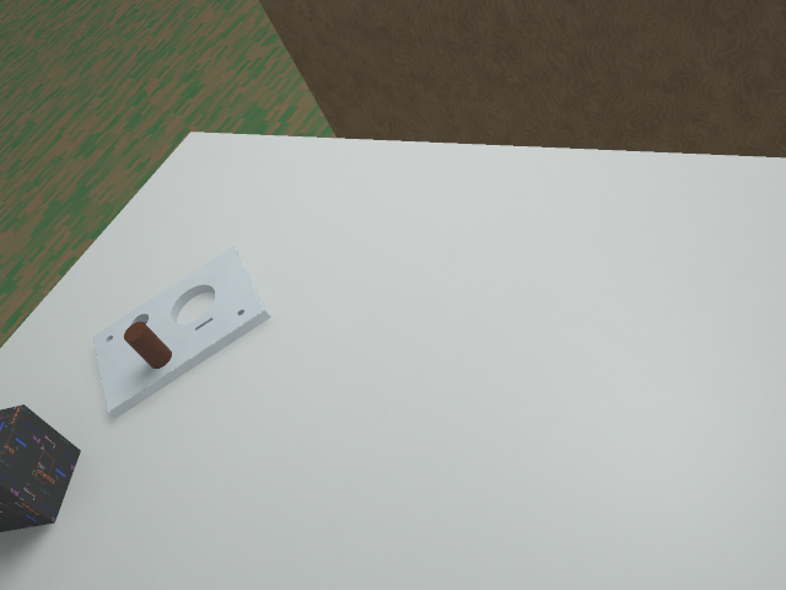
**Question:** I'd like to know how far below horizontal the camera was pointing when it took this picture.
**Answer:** 42°

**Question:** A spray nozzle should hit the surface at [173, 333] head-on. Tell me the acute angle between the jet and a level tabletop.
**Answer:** 90°

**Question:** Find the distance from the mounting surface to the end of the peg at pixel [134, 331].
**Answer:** 4.3 cm

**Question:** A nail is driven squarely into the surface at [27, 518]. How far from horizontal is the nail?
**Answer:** 0°

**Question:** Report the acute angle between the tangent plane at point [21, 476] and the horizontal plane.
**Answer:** 90°

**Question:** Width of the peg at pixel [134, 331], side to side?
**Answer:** 2.3 cm

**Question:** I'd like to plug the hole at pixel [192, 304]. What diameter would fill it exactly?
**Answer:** 5.1 cm

